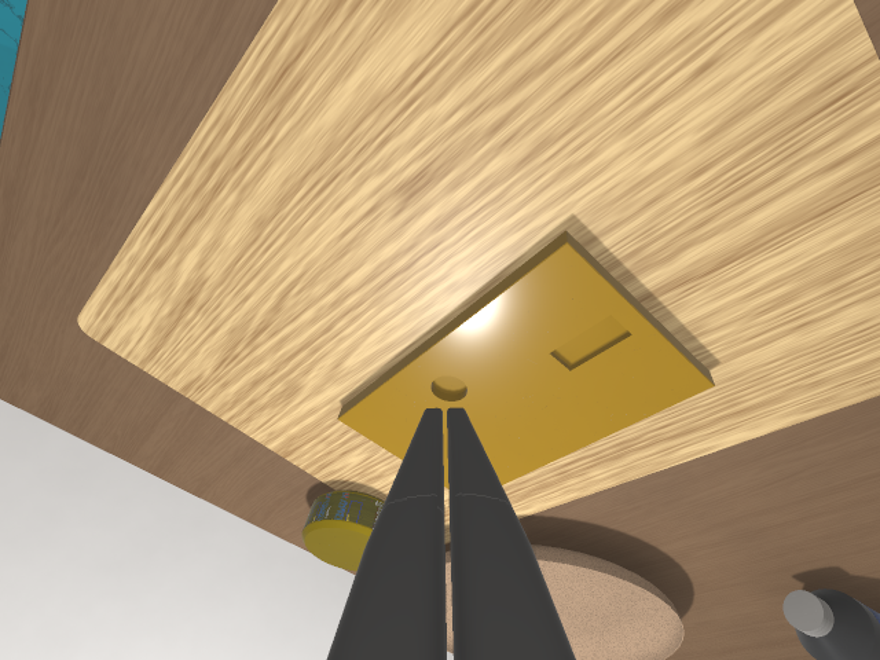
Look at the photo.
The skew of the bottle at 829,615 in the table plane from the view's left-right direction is 34°.
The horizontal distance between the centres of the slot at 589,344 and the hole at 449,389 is 9 cm.
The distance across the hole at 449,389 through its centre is 2 cm.
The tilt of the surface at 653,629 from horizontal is 29°.
